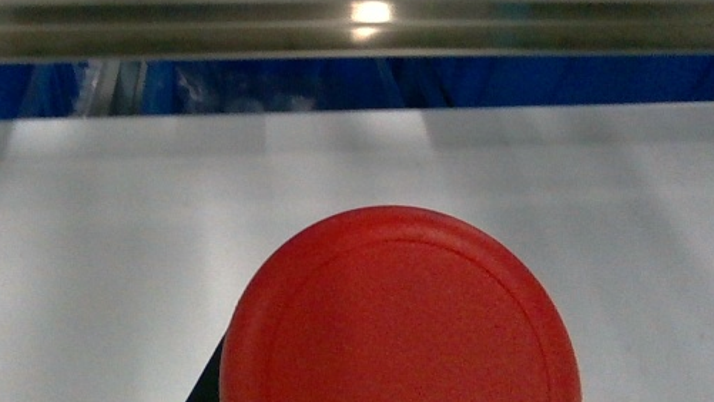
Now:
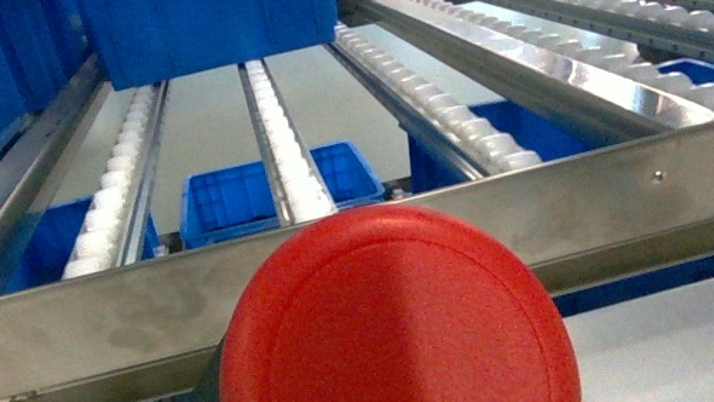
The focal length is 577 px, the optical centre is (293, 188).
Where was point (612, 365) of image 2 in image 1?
[581, 163]
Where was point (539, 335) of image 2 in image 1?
on the gripper
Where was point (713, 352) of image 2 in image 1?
[687, 173]
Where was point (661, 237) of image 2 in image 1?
[707, 15]
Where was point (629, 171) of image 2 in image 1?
out of view
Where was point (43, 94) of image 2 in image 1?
out of view
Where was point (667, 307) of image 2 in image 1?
[654, 122]
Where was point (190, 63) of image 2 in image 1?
out of view
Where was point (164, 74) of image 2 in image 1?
out of view
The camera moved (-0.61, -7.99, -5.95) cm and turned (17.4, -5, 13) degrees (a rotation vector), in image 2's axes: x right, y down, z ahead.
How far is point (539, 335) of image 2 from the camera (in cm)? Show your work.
Match in image 1: it moves with the camera, so can't triangulate
Estimated depth ~ 6.4 cm
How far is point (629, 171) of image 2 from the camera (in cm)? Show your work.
Match in image 1: out of view, so can't triangulate
Estimated depth ~ 33.0 cm
